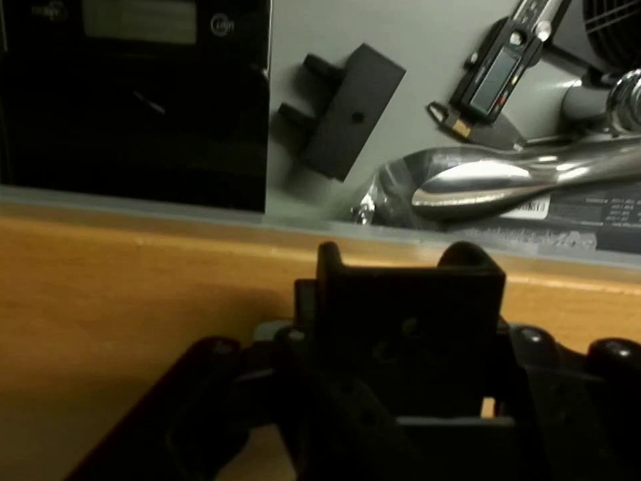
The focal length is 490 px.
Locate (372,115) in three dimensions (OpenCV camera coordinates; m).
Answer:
(0.031, -0.077, 0.304)

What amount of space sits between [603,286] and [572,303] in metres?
0.015

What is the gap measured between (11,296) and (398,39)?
0.271 meters

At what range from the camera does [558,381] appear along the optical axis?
0.101 m

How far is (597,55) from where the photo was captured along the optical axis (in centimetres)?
33.5

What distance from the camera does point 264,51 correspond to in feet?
0.947

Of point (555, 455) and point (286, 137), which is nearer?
point (555, 455)

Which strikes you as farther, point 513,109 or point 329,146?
point 513,109

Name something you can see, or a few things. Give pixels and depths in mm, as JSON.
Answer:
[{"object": "black block", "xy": [410, 304], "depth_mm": 127}]

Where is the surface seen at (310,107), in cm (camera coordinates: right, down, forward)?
(-0.7, -9.0, 33.0)

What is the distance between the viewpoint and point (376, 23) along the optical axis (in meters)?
0.323

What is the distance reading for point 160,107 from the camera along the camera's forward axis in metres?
0.280

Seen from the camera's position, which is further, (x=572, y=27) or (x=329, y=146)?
(x=572, y=27)

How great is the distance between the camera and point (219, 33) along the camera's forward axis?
0.282 meters

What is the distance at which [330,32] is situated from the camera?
1.055ft

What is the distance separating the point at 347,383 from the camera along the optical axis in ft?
0.322

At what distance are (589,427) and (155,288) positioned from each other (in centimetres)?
15.3

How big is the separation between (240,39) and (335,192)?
11.8 centimetres
